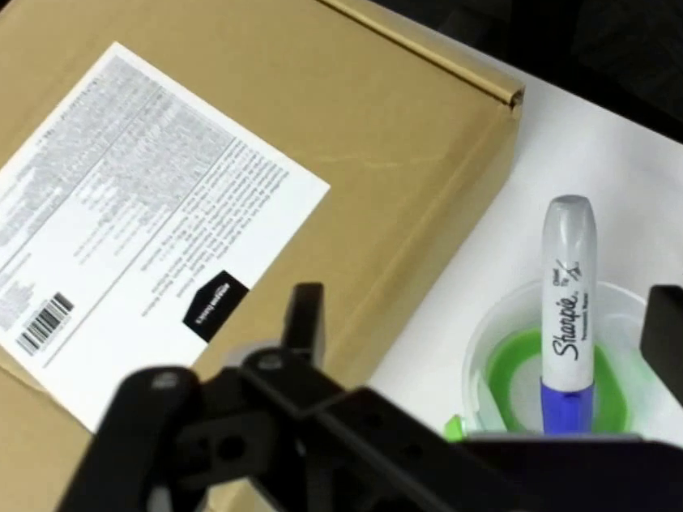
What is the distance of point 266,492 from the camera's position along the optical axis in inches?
4.50

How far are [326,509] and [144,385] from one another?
38mm

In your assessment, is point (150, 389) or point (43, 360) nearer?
point (150, 389)

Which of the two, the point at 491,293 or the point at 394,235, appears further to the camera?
the point at 491,293

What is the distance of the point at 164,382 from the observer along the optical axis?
0.352 ft

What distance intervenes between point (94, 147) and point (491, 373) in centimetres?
21.7

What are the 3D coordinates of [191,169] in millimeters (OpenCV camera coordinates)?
(-66, -39, 268)

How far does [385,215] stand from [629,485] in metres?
0.17

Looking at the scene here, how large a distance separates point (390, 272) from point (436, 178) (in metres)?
0.04

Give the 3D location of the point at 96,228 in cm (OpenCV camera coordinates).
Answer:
(-10.7, -1.2, 26.8)

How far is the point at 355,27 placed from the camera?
10.77 inches

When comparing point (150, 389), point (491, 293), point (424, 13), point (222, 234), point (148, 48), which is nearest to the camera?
point (150, 389)

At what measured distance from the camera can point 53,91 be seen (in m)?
0.29

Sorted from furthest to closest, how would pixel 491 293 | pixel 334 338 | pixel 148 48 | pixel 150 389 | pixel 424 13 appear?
pixel 424 13
pixel 491 293
pixel 148 48
pixel 334 338
pixel 150 389

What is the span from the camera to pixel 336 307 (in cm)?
23.8

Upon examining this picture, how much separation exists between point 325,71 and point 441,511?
230mm

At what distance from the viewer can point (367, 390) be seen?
10.0 cm

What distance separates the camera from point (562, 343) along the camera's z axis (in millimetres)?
217

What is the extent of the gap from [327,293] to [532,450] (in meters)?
0.15

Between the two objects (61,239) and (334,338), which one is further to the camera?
(61,239)

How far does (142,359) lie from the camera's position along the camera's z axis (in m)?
0.25

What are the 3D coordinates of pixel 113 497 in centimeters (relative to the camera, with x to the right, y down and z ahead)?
(-3.1, 3.3, 8.3)

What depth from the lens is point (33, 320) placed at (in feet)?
0.85
